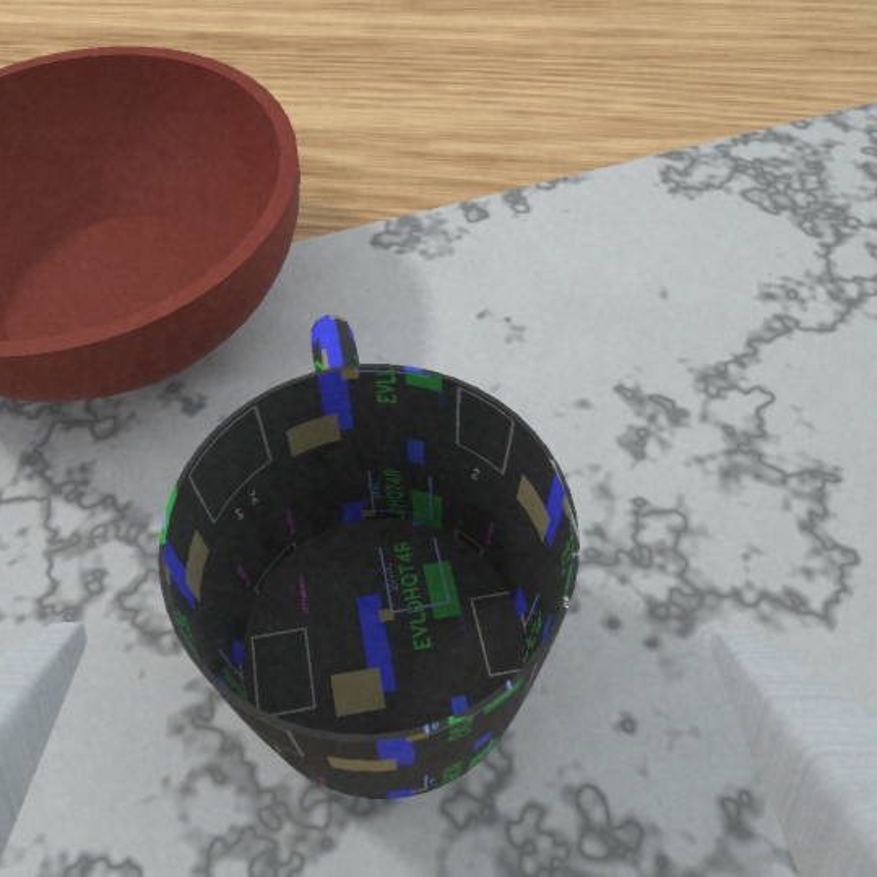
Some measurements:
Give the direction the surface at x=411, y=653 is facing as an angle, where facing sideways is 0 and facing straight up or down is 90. 90 deg.
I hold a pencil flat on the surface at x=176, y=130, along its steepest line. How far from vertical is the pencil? 26 deg.
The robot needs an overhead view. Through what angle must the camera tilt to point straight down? 34 deg.
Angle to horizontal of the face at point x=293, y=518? 86 deg.
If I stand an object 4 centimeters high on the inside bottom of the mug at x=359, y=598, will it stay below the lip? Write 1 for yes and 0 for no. 1
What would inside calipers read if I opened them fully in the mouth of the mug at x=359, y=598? 7 centimeters.
